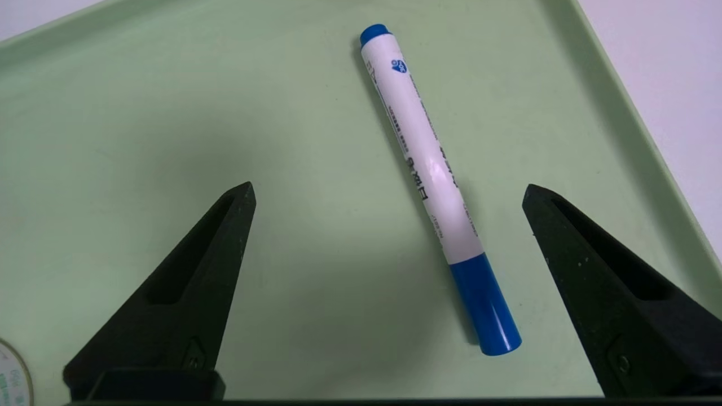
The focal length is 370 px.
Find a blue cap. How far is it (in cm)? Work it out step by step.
Pixel: (485, 304)
Edges: (468, 259), (505, 353)
Size in pixels = sqrt((505 - 468)**2 + (353 - 259)**2) = 101 px
Actual size ~ 3.8 cm
Depth = focal length * actual size / size in pixels = 370 * 3.8 / 101 = 13.9 cm
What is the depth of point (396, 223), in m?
0.161
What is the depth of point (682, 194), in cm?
15.9
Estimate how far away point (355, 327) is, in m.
0.156
